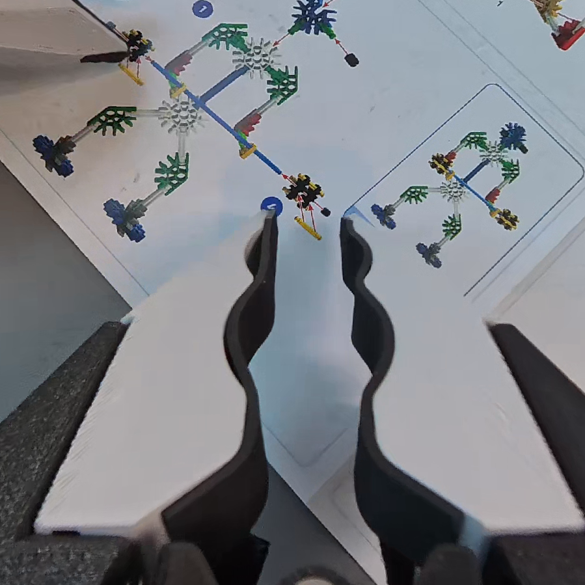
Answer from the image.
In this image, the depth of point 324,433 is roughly 15 cm.
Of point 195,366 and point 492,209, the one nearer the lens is point 195,366.
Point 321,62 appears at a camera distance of 18 cm.
